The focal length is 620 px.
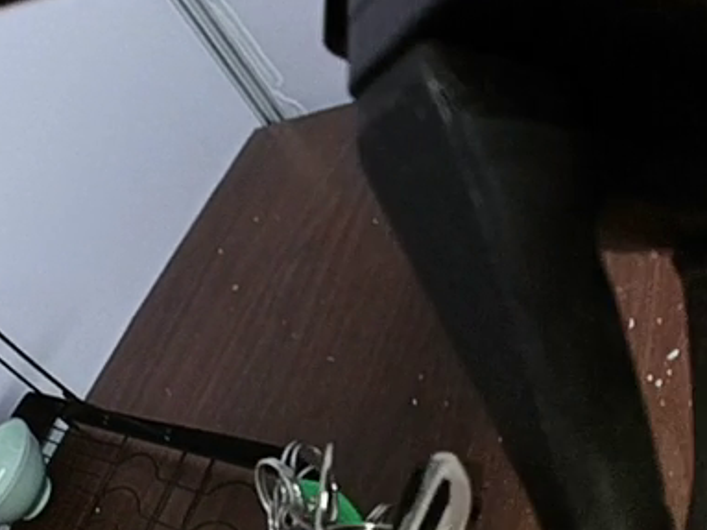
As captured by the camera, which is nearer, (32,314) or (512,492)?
(512,492)

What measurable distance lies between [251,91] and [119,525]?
682 mm

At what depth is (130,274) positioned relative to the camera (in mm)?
752

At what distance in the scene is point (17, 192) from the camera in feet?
2.069

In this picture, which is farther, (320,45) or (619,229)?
(320,45)

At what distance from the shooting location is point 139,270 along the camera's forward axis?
2.509 feet

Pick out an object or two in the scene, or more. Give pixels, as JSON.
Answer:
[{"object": "pale-headed key", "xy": [436, 510]}]

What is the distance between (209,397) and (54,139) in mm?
369

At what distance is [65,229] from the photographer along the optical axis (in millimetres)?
680

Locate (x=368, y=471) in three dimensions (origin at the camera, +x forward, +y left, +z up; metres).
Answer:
(0.430, -0.012, -0.148)

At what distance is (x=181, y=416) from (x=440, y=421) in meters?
0.269

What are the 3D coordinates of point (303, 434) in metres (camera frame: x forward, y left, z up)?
(0.485, 0.039, -0.136)

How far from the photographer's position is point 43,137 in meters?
0.659

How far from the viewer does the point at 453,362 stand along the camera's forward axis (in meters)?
0.461

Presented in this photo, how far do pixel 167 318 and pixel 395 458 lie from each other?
37.7 centimetres

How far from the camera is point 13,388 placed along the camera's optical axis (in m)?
0.617

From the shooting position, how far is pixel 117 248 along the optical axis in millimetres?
740

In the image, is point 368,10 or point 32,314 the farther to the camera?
point 32,314
